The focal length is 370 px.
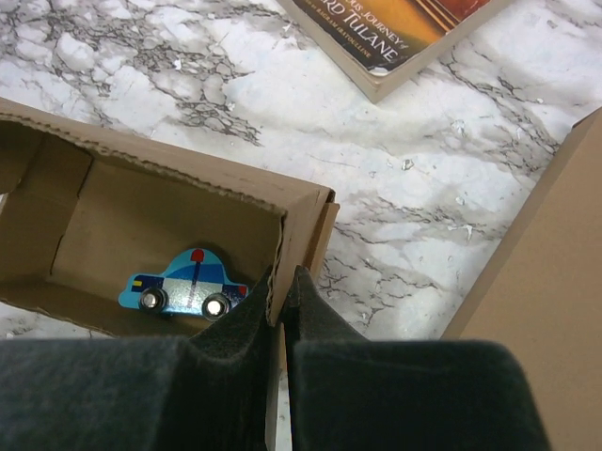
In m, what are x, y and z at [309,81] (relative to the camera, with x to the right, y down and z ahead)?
(0.005, -0.105, 0.266)

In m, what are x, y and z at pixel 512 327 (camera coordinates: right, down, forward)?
(0.111, 0.053, 0.195)

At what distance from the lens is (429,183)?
0.246 meters

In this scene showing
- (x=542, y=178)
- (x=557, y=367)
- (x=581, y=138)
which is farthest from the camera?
(x=542, y=178)

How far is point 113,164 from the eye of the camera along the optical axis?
0.254 meters

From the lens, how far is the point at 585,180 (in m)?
0.208

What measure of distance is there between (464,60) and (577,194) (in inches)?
4.81

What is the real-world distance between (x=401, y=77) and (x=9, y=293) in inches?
10.97

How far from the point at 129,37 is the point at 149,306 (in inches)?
8.25

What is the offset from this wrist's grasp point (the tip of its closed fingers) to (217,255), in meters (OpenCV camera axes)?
(-0.049, 0.000, 0.093)

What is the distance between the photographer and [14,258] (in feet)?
0.728

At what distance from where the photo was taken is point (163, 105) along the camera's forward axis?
0.883 ft

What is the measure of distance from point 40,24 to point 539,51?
14.93 inches

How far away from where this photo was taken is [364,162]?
0.826 feet

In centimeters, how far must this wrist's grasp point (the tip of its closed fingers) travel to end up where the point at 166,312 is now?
10.7

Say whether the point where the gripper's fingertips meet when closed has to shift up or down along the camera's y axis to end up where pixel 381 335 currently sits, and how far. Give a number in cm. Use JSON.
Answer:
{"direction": "down", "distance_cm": 4.9}

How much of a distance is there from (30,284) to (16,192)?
0.199 ft

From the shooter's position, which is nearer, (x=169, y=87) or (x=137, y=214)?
(x=137, y=214)

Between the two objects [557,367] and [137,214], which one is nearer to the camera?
[557,367]

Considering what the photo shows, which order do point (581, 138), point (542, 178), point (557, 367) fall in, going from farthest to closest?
1. point (542, 178)
2. point (581, 138)
3. point (557, 367)

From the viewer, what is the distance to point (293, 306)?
0.325 feet

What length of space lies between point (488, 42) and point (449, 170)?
0.104m

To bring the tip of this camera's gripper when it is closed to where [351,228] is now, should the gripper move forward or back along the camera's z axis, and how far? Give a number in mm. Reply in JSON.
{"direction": "forward", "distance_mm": 94}

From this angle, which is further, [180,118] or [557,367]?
[180,118]

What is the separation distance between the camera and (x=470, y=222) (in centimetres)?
23.9

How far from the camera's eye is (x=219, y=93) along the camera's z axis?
10.57 inches

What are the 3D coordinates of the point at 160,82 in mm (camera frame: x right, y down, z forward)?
(-106, -108, 273)
